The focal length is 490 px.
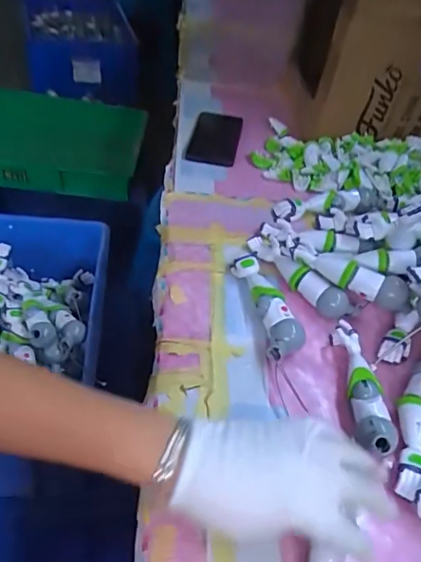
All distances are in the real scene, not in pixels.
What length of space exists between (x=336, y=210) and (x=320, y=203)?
0.084 ft

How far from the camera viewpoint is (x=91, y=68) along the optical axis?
2037 mm

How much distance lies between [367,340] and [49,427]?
0.36 meters

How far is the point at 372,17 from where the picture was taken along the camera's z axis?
0.69 meters

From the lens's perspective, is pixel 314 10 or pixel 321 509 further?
pixel 314 10

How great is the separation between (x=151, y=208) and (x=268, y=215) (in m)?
0.64

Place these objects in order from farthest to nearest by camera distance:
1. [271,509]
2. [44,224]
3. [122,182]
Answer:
[122,182] > [44,224] > [271,509]

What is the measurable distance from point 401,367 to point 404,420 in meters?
0.07

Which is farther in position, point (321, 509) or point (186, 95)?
point (186, 95)

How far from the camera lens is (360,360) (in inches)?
19.23

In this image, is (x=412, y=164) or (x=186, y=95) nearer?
(x=412, y=164)

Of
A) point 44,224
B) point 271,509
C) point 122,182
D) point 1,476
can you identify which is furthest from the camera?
point 122,182

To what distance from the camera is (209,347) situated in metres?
0.50

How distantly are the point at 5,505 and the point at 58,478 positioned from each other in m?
0.09

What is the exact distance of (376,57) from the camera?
72.9cm

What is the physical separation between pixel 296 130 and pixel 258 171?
0.414 feet

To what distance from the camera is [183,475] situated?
0.31m

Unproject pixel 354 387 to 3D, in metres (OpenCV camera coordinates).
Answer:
(0.139, 0.103, 0.469)

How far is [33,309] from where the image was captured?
0.71m

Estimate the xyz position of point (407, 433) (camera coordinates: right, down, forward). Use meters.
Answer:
(0.181, 0.139, 0.440)

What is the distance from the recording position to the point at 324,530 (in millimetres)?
320

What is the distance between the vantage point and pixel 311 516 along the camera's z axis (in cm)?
31.5

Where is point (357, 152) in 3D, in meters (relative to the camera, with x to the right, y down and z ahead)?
(0.236, -0.206, 0.788)
